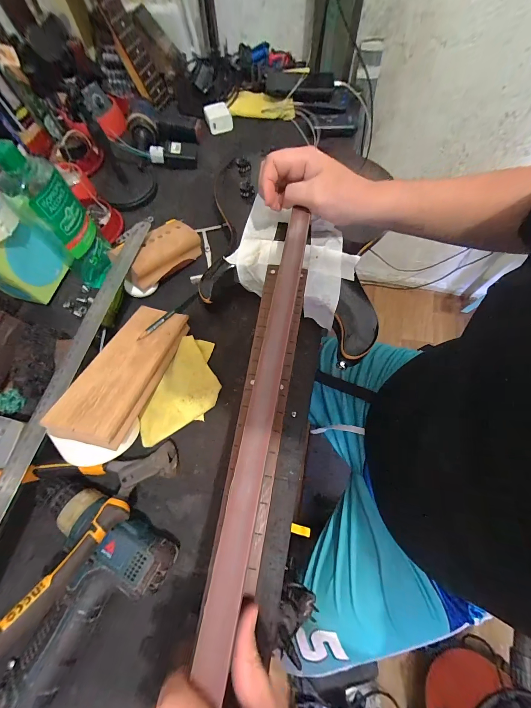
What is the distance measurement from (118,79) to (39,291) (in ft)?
1.836

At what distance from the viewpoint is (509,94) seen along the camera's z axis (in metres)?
0.691

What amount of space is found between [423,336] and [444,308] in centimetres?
27.5

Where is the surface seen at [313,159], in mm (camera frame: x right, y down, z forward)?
(58, -232, 329)

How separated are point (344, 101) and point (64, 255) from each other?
2.214 feet

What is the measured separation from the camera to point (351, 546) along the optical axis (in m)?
0.491

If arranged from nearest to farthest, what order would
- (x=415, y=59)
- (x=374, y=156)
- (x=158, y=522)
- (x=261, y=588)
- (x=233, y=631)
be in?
(x=233, y=631), (x=261, y=588), (x=158, y=522), (x=415, y=59), (x=374, y=156)

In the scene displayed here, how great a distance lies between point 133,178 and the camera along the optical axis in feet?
1.797

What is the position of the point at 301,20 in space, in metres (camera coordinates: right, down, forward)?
(0.075, -0.702, 0.580)

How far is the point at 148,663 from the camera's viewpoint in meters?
0.287

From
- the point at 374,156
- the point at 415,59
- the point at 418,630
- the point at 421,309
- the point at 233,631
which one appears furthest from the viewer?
the point at 421,309

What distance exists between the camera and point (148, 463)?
33.7 cm

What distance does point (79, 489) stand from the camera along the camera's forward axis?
32.8cm

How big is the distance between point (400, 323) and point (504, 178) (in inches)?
38.32

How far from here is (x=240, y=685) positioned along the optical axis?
0.653 feet

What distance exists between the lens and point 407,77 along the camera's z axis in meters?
0.679

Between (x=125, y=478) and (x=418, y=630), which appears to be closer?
(x=125, y=478)

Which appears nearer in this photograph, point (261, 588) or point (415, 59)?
point (261, 588)

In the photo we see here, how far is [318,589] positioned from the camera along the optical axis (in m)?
0.466

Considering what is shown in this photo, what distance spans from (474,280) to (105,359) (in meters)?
1.448

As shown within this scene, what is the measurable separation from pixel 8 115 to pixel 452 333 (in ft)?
5.041

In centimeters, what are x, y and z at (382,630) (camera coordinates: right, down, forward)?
(18.4, 43.7, 43.6)

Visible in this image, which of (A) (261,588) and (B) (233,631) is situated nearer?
(B) (233,631)
